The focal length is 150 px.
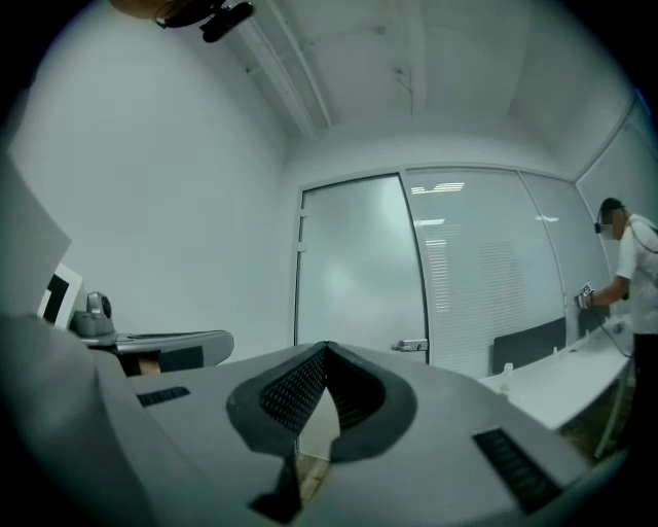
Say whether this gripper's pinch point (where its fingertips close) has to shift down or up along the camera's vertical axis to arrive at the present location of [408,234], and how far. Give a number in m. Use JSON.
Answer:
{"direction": "up", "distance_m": 0.264}

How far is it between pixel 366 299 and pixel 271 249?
92.6 cm

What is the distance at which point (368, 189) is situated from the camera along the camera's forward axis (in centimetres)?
123.4

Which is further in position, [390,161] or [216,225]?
[390,161]

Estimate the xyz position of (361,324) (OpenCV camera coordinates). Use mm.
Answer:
(213, 409, 987)

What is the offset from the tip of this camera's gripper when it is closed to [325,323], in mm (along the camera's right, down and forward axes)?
(-22, 375, 957)

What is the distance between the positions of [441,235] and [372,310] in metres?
0.720

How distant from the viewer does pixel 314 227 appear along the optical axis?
1302 mm

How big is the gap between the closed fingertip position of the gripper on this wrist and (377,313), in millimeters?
967

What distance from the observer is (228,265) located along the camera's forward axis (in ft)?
3.084

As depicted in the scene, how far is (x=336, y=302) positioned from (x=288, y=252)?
0.584 meters

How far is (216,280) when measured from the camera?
33.20 inches

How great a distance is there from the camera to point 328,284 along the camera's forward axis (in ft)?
3.718

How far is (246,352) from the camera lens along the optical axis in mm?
964

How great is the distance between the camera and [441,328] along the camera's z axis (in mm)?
811

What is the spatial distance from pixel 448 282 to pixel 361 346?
28.08 inches

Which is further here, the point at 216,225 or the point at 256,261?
the point at 256,261

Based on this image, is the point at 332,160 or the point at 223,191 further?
the point at 332,160

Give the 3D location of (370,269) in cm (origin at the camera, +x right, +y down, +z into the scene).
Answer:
(28.9, 4.0, 106.6)

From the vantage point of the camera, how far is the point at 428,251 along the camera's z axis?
95.6 centimetres

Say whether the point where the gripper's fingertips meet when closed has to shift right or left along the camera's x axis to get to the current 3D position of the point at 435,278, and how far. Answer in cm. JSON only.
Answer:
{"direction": "right", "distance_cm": 70.1}

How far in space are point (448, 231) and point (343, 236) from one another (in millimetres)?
782

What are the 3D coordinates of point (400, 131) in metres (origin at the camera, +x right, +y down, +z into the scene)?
(0.775, -1.445, 1.306)

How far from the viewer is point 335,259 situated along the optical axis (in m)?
1.166

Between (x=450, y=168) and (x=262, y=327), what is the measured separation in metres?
2.103
